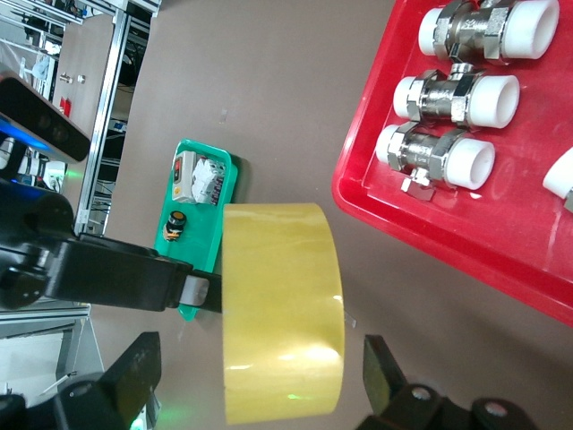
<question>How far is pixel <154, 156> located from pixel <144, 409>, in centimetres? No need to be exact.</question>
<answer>The distance separating pixel <154, 156> and pixel <144, 409> is roughly 65 cm.</answer>
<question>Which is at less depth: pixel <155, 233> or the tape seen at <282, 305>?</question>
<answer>Of pixel <155, 233> and the tape seen at <282, 305>, nearest the camera position is the tape seen at <282, 305>.</answer>
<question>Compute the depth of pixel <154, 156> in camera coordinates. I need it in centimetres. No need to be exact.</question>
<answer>From the lens, pixel <154, 156> is about 99 cm away.</answer>
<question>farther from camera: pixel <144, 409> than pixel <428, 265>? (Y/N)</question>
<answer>Y</answer>
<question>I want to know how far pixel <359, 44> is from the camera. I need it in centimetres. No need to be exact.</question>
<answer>From the viewpoint of this photo, pixel <359, 44> is 45 cm away.</answer>
